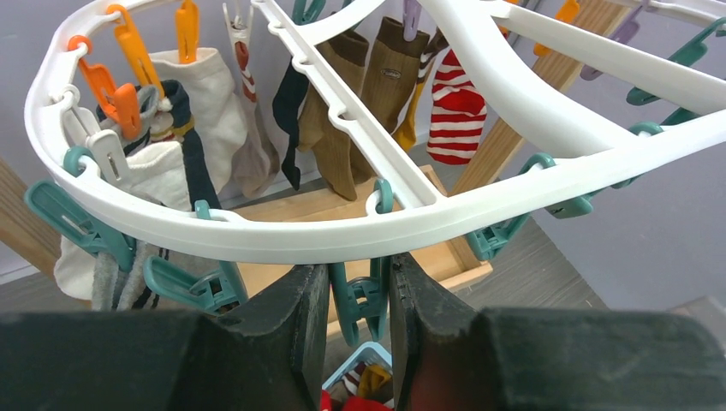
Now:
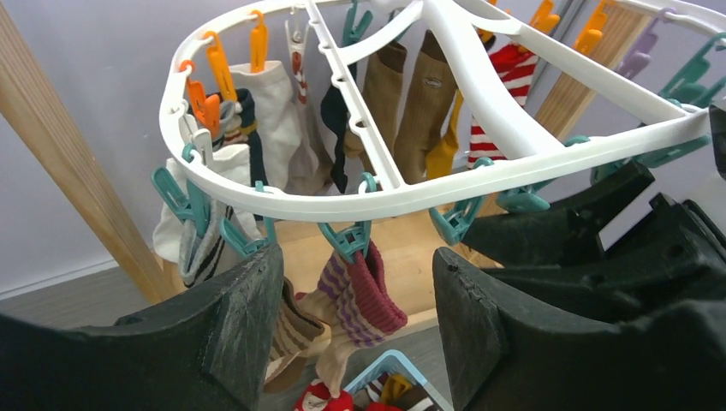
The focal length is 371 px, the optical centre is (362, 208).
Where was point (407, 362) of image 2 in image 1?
[384, 352]
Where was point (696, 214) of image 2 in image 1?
moved
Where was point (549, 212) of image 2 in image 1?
moved
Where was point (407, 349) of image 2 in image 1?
[383, 337]
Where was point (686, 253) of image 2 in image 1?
moved
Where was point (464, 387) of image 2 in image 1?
on the gripper
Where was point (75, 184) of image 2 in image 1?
out of view
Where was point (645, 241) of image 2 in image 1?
moved
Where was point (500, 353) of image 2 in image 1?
on the gripper
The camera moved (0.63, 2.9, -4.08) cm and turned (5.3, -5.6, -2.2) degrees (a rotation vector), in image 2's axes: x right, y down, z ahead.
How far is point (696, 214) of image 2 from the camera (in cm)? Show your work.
In image 1: it moved, so can't triangulate
Depth ≈ 18.1 cm
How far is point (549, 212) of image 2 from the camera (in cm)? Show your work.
In image 1: it moved, so can't triangulate
Depth ≈ 23.3 cm
